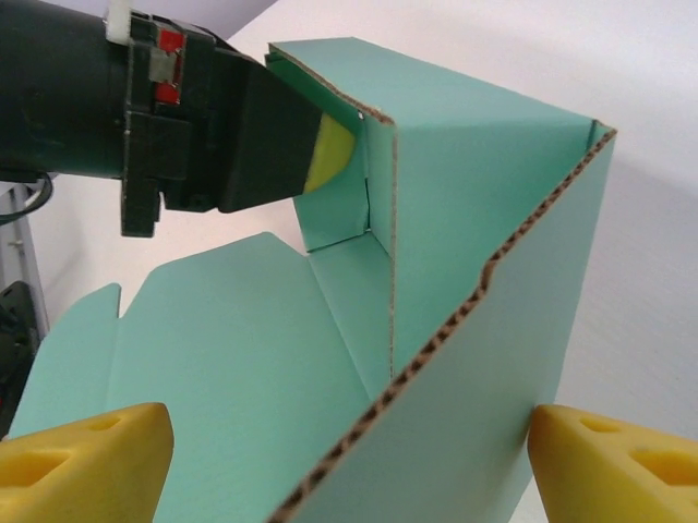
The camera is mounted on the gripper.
By my estimate, the spot at pixel (302, 173) is 18.9 centimeters from the camera.
The spot at pixel (433, 198) lies at roughly 10.0 centimeters from the camera.
The range from the camera to the spot at pixel (647, 302) is 22.4 centimeters.
